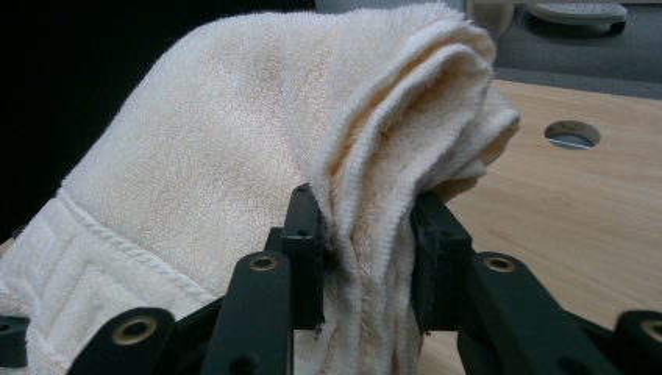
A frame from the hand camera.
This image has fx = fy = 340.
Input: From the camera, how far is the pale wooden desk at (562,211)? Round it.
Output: 29 cm or so.
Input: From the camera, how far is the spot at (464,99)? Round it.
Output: 8 cm or so.
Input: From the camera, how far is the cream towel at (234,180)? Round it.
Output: 10 cm or so.
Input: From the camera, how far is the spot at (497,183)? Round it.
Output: 33 cm or so.
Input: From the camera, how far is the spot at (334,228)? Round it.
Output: 8 cm or so.
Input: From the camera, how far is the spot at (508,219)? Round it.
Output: 30 cm or so.
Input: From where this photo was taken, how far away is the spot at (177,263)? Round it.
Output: The spot at (177,263) sits about 9 cm away.
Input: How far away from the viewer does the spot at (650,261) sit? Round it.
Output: 25 cm or so.
